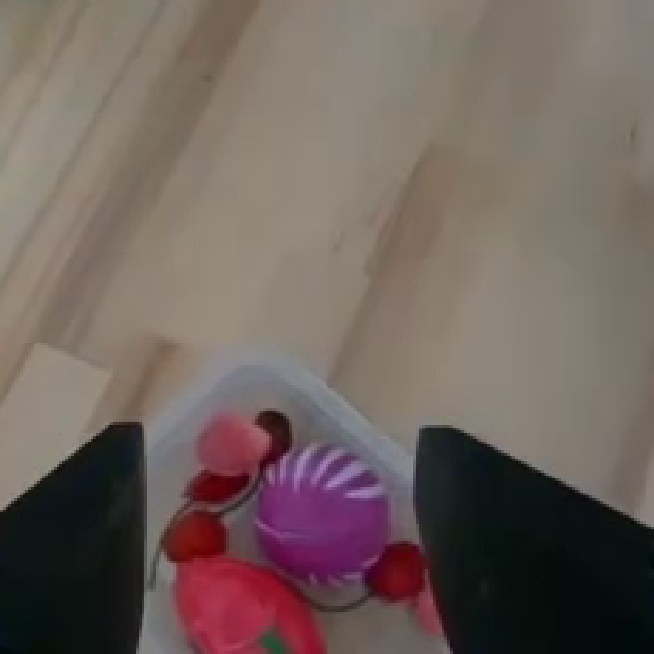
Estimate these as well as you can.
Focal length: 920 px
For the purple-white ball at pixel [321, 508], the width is 5.1cm.
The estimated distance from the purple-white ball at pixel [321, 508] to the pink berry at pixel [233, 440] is 4.7cm.
